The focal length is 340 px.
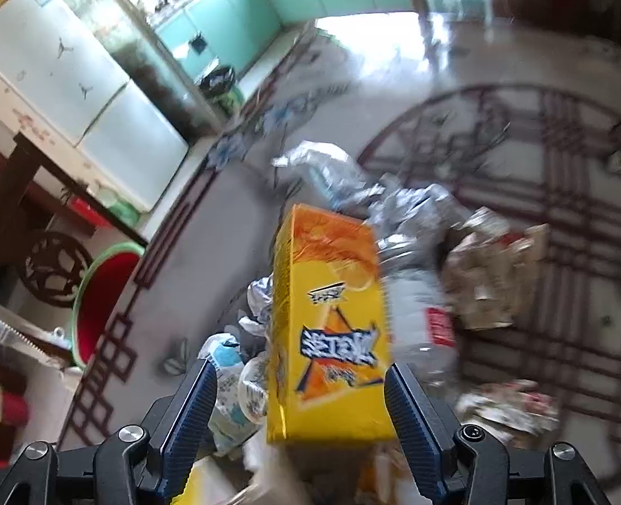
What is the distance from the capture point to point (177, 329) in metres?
0.324

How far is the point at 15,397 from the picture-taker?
1466 millimetres

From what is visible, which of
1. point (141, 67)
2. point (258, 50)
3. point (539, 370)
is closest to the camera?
point (539, 370)

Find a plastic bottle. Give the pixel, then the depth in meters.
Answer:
[420,321], 0.186 meters

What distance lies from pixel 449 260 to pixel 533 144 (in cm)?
19.2

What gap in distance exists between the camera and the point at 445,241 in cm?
23.5

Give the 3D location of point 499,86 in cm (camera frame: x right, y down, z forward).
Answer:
(23.5, -20.9, 34.0)

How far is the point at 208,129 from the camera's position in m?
1.915

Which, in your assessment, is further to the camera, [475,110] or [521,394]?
[475,110]

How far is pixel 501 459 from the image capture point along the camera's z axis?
0.063m

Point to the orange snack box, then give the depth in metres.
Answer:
[326,327], 0.157 metres

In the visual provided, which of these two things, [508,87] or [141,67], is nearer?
[508,87]

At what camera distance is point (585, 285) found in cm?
20.5

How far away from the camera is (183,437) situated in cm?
7.7

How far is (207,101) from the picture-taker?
176.0cm

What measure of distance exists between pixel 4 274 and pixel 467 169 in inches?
128.20

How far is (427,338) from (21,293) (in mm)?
3068

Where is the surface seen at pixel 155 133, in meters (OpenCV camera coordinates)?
(-0.857, -0.681, 1.689)

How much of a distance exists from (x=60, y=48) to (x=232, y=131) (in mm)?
1431
